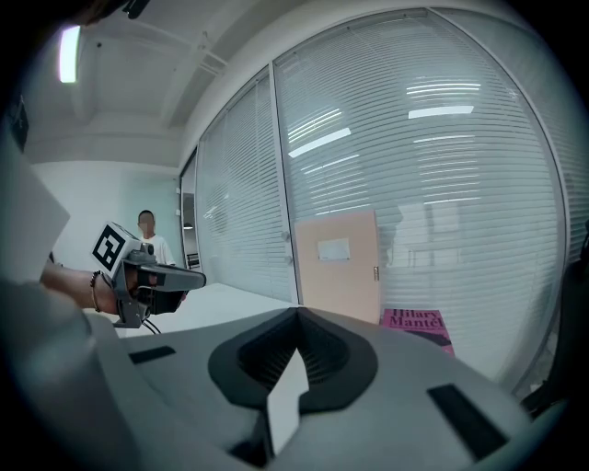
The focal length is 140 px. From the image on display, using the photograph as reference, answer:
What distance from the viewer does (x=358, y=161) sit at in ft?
1.306

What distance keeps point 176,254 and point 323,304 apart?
7.167 ft

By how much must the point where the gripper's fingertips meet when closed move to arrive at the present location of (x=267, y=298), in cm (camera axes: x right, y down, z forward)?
(-13.0, 24.9, 52.2)

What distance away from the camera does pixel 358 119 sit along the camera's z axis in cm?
37.6

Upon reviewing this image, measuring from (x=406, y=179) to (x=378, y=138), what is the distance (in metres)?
0.162

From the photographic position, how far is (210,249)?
1.015 meters

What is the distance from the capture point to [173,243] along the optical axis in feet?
5.306

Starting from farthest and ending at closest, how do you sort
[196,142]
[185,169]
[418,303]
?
1. [185,169]
2. [196,142]
3. [418,303]

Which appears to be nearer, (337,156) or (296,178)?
(337,156)

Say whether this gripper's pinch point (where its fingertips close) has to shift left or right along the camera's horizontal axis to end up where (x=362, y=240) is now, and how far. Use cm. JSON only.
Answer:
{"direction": "right", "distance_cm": 17.2}

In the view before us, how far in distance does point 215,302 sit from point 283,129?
901mm

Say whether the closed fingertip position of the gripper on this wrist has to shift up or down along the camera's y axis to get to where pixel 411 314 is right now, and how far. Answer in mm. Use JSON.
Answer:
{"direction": "down", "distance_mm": 160}

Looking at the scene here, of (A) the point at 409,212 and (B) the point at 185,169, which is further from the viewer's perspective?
(B) the point at 185,169

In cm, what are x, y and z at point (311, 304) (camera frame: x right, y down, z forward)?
(5.1, 22.5, 42.2)

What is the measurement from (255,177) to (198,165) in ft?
3.444

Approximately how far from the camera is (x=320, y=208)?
485 mm

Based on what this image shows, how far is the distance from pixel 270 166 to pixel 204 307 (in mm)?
737

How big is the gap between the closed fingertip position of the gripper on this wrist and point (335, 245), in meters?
0.284

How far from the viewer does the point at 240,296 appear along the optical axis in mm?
671

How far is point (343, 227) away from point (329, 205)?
0.142 meters

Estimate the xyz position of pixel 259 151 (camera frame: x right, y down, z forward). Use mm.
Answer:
(-189, -446, 654)

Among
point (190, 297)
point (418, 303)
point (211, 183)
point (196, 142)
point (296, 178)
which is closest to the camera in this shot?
point (418, 303)

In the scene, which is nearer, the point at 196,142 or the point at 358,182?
the point at 358,182

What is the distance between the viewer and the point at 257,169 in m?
0.668

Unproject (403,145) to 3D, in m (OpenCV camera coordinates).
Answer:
(0.324, -0.271, 0.311)

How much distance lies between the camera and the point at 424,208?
0.299 m

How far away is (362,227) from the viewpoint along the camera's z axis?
0.326 metres
